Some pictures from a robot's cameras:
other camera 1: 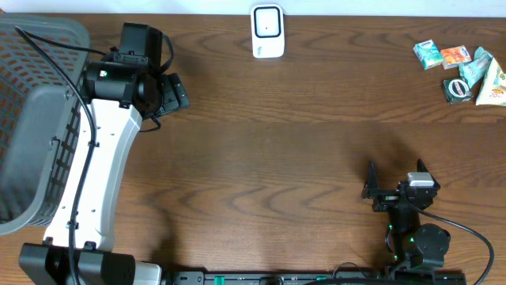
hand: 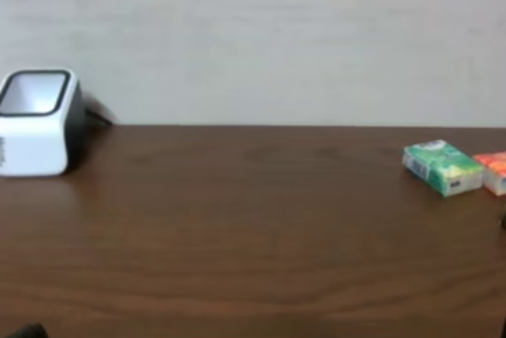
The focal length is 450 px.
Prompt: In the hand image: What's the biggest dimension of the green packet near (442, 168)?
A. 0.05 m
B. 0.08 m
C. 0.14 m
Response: B

